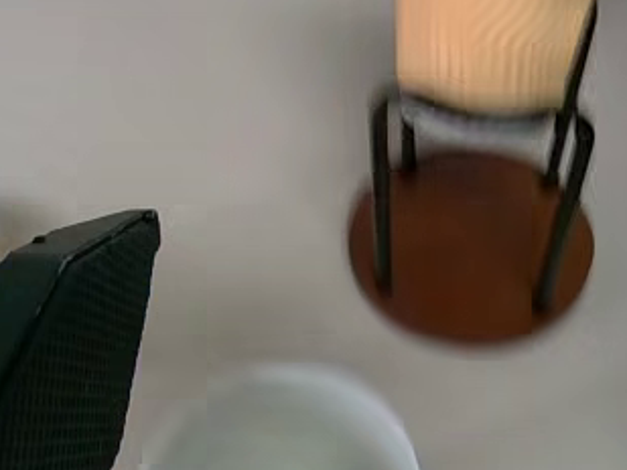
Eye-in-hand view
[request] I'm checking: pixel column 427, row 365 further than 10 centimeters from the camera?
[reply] yes
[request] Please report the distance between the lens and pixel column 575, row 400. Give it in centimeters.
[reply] Close to 30.7 centimeters.
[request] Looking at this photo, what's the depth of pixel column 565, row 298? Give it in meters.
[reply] 0.326 meters, roughly.
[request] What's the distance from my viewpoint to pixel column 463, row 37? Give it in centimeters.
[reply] It's about 24.6 centimeters away.
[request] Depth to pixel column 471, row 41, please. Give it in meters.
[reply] I'd say 0.246 meters.
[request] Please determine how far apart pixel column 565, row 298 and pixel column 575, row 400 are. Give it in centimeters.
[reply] I get 4.2 centimeters.
